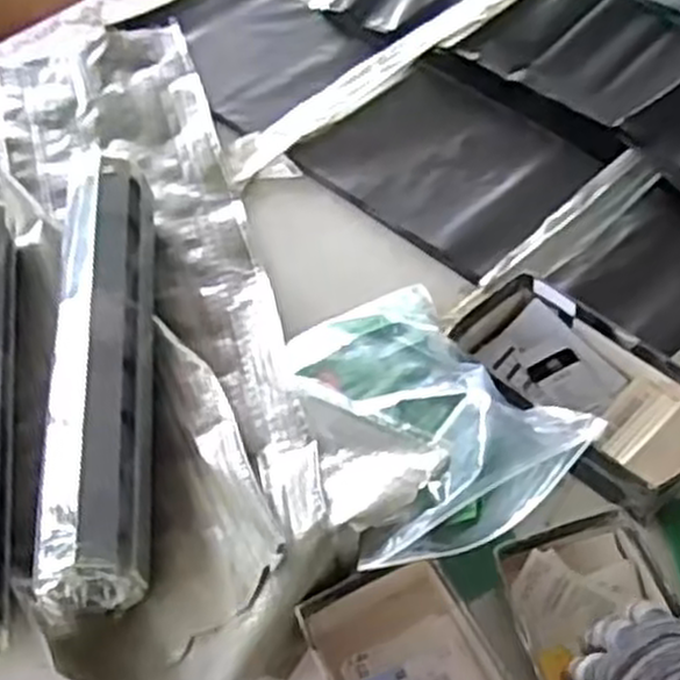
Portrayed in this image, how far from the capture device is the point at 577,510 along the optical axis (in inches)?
27.34

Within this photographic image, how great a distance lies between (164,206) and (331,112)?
8.08 inches

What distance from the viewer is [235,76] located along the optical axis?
1.10 m

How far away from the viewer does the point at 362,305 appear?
0.83 meters

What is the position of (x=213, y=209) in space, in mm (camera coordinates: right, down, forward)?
(-122, -125, 967)

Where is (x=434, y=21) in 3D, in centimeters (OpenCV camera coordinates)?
(11.7, -36.4, 111.7)

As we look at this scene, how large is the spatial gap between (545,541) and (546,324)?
0.727 ft

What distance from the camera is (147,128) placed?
1.07 metres

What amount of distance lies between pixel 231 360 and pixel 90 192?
0.21 m

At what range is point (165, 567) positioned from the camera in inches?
26.71

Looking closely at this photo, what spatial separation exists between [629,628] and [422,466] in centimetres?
19.4

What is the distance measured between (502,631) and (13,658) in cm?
36.5

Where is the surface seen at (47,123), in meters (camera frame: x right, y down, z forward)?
(-0.311, -0.226, 1.092)

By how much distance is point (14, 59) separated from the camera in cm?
119.1

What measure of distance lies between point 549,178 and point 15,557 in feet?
1.98

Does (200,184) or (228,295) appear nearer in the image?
(228,295)

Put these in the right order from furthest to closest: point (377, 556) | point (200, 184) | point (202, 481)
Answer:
1. point (200, 184)
2. point (202, 481)
3. point (377, 556)

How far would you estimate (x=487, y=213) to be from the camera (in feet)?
2.94

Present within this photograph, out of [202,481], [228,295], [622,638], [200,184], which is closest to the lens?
[622,638]

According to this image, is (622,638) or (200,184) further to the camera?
(200,184)

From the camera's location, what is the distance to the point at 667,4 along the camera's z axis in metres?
1.08

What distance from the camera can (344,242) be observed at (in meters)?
0.90

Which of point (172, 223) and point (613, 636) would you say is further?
point (172, 223)
